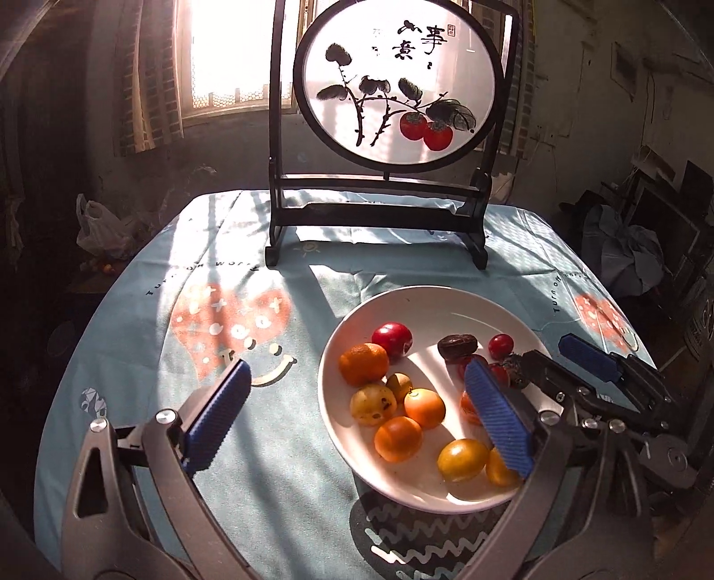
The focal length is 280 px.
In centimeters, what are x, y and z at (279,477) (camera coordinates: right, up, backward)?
(-6.5, -16.2, -18.0)

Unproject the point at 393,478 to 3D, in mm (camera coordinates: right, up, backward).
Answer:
(29, -156, -176)

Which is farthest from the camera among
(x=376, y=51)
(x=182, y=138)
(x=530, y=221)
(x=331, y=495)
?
(x=182, y=138)

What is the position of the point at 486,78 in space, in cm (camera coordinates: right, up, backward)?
(18.3, 28.8, -27.5)

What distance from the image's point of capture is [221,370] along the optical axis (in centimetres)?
24.9

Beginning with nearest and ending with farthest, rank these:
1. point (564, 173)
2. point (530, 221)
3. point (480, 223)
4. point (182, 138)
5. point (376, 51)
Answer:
point (376, 51)
point (480, 223)
point (530, 221)
point (182, 138)
point (564, 173)

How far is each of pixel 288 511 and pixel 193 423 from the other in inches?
6.58

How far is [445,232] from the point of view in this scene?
520mm

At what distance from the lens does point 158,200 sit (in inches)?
37.03

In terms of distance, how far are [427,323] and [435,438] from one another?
0.459ft

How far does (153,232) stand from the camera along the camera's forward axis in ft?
2.682

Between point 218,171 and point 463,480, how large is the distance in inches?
45.03

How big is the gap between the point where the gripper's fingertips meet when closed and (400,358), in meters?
0.150

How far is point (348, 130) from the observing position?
1.196 ft

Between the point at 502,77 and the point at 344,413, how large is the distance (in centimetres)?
46.2

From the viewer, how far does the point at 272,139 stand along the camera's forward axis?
345 millimetres

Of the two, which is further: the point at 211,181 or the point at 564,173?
the point at 564,173

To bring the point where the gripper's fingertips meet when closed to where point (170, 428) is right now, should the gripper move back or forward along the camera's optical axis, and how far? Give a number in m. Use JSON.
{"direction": "back", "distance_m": 0.071}

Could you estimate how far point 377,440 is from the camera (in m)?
0.189

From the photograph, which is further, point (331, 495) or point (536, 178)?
point (536, 178)

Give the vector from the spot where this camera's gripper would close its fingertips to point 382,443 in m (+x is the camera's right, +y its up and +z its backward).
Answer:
(0.020, -0.089, -0.054)

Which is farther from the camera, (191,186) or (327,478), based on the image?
(191,186)

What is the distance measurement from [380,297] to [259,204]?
1.221ft

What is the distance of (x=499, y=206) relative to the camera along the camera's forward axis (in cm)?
62.7

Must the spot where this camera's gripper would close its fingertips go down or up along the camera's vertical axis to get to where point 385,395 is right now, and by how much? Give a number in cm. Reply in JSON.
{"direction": "down", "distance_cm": 5.8}

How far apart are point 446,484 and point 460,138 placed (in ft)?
1.394

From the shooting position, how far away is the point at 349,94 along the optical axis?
328 millimetres
